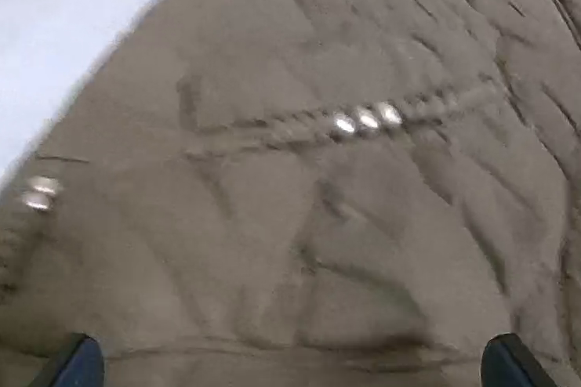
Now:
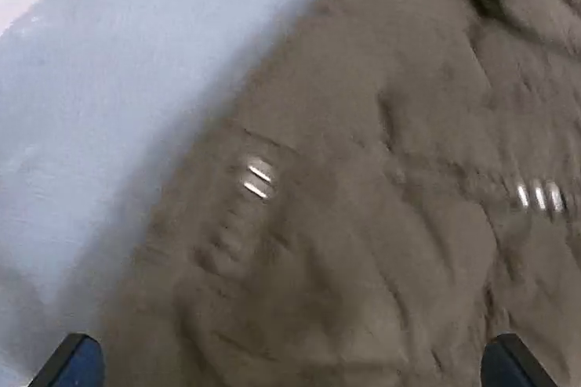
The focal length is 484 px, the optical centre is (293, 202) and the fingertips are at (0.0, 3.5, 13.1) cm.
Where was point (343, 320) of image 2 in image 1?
[118, 311]
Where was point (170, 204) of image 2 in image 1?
out of view
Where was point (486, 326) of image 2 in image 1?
[306, 281]
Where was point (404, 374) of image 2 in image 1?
[194, 355]
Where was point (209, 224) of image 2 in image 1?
out of view
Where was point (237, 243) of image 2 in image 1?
[15, 256]
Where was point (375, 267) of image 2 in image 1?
[149, 250]
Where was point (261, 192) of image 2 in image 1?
[43, 205]
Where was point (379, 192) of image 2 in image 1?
[165, 174]
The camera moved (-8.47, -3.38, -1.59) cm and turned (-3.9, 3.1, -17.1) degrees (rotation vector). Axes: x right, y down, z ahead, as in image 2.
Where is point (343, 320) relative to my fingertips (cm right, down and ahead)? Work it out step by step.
Match in image 1: (118, 311)
Lens distortion: large, but it has little effect on this depth
Without the rotation = (118, 311) rotated by (3.9, -3.1, 17.1) degrees = (70, 219)
Parallax in x = 70 - 343 = -273 px
Pixels from centre = 70 - 293 = -223 px
Depth = (focal length * move right - pixels from centre * move ahead) / parallax = (484 * (-8.47) - (-223) * (-1.59)) / (-273) = (-4099.48 - 354.57) / (-273) = -4454.05 / (-273) = 16.3 cm
Right of the camera = (x - centre x) * depth / focal length = (343 - 293) * 16.3 / 484 = 1.7 cm
Down from the camera = (y - centre y) * depth / focal length = (320 - 202) * 16.3 / 484 = 4.0 cm
Offset = (right, down, depth) - fingertips = (1.7, 4.0, 16.3) - (0.0, 3.5, 13.1) = (1.7, 0.5, 3.2) cm
Between the fingers? no
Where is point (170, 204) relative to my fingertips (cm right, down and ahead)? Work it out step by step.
Match in image 1: out of view, so can't triangulate
Depth by eye ≈ 16.3 cm
Right of the camera = (x - centre x) * depth / focal length = (170 - 293) * 16.3 / 484 = -4.1 cm
Down from the camera = (y - centre y) * depth / focal length = (204 - 202) * 16.3 / 484 = 0.1 cm
Offset = (right, down, depth) - fingertips = (-4.1, 0.1, 16.3) - (0.0, 3.5, 13.1) = (-4.1, -3.4, 3.2) cm
Between the fingers? no
